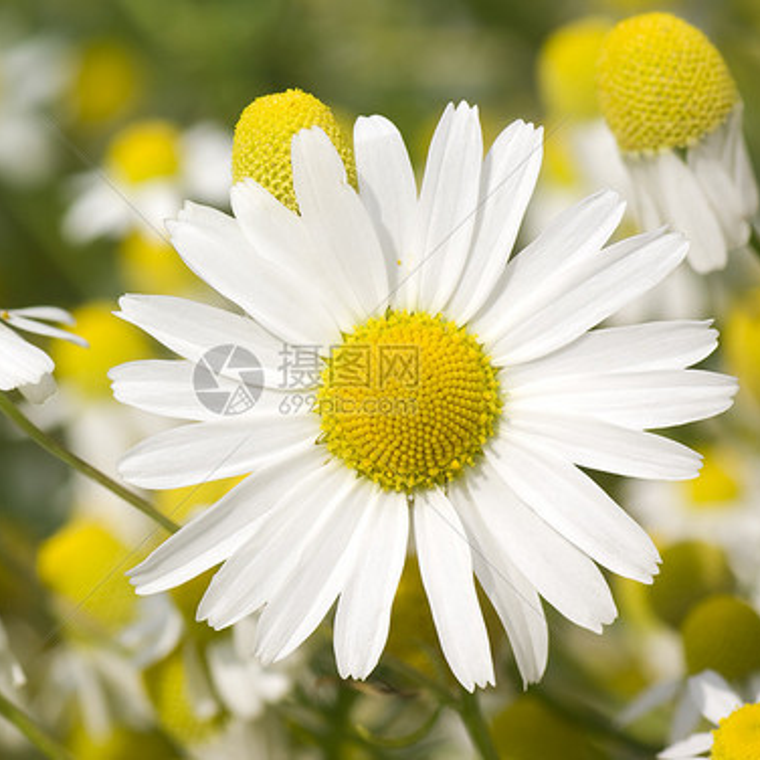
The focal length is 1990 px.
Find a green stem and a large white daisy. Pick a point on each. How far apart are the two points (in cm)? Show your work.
Green stem: pixel (77, 461), depth: about 8.8 cm
Large white daisy: pixel (415, 401), depth: about 8.9 cm
Offset in the image plane: about 1.5 cm
Depth offset = 8.9 - 8.8 = 0.1 cm
Distance = sqrt(offset in the image plane^2 + depth offset^2) = sqrt(1.5^2 + 0.1^2) = 1.5 cm
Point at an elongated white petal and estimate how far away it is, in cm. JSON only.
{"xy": [451, 591], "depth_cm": 8.6}
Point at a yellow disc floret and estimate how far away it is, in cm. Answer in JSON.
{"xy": [409, 401], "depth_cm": 8.9}
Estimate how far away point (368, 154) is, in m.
0.089
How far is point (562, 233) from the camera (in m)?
0.088
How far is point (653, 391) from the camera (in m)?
0.086
